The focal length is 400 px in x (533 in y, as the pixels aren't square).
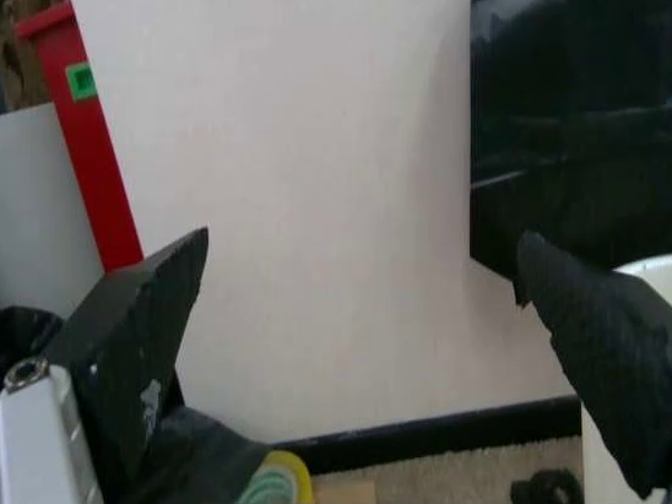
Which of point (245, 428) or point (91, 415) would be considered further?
point (245, 428)

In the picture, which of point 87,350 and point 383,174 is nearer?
point 87,350

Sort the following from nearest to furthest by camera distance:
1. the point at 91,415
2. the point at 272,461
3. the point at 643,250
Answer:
the point at 91,415 → the point at 643,250 → the point at 272,461

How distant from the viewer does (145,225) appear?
541 mm

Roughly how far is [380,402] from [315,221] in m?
0.232

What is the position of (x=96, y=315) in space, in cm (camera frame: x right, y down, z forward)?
(-5.2, 1.0, 8.6)

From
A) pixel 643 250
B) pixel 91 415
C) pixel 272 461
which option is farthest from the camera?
pixel 272 461

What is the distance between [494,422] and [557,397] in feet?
0.306

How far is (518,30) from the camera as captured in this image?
38.4 centimetres

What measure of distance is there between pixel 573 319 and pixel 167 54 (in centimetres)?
50.1

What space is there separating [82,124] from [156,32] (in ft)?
0.868

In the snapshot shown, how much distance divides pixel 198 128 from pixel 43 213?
1.457 feet

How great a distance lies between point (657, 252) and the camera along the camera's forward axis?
16.64 inches

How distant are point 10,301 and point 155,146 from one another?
51.6 centimetres

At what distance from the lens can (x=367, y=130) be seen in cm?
49.2

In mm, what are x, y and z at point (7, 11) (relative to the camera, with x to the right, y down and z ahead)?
(-641, -352, 761)

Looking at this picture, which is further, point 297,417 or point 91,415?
point 297,417

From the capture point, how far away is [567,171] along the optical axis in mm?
407

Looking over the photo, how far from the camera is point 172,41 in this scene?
1.558 ft

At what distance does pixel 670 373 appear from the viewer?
0.247 ft

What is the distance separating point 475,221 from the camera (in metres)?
0.439

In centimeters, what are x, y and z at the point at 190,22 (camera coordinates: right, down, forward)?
(-17.2, -20.5, 46.8)

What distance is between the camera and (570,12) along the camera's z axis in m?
0.372
